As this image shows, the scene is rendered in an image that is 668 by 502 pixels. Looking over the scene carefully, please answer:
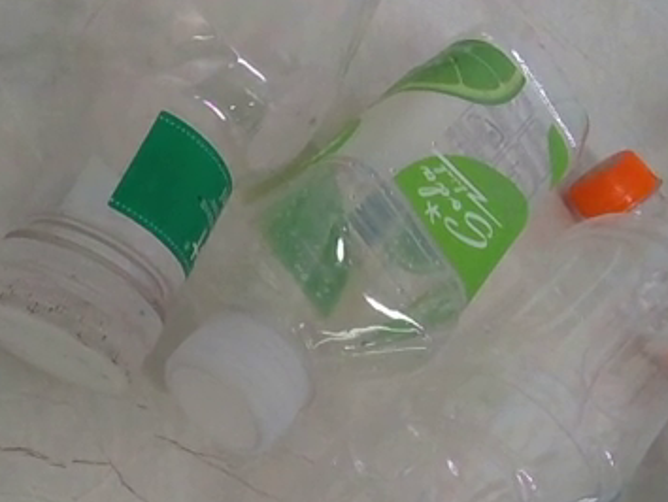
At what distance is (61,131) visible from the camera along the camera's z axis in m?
0.197

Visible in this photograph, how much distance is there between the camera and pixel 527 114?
232 mm

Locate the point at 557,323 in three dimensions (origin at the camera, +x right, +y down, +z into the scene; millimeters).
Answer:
(64, 21, 225)

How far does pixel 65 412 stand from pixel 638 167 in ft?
0.813

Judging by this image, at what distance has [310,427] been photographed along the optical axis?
0.223 m

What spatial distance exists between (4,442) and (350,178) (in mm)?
106

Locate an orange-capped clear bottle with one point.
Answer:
[616, 185]

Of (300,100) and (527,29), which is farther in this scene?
(527,29)

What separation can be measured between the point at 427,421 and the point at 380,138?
7.6 cm

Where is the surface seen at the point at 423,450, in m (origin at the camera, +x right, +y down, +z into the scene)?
(0.022, 0.050, 0.188)

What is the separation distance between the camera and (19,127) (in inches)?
7.46

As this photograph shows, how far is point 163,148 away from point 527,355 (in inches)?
4.60

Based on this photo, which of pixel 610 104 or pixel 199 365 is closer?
pixel 199 365

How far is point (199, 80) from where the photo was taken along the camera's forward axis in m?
0.166

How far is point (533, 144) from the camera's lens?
0.230 metres

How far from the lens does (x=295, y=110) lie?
0.591 feet

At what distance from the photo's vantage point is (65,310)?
14.1 cm

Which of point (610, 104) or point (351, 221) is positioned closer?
point (351, 221)

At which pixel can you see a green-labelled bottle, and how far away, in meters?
[421, 204], 0.194 meters

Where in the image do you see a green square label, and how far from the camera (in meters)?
[167, 185], 0.158 meters
